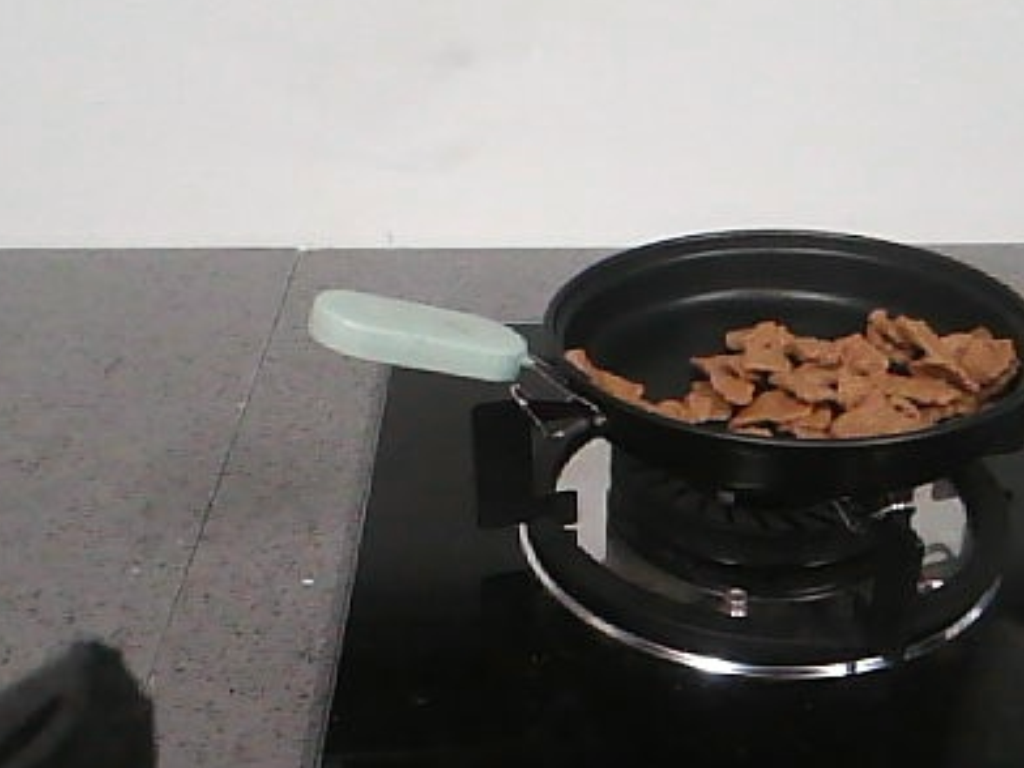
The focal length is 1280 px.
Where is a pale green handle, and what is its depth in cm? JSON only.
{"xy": [372, 327], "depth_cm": 36.0}
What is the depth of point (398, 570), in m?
0.458
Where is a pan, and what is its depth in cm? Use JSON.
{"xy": [656, 306], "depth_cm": 48.4}
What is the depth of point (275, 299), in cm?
64.6
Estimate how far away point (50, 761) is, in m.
0.085
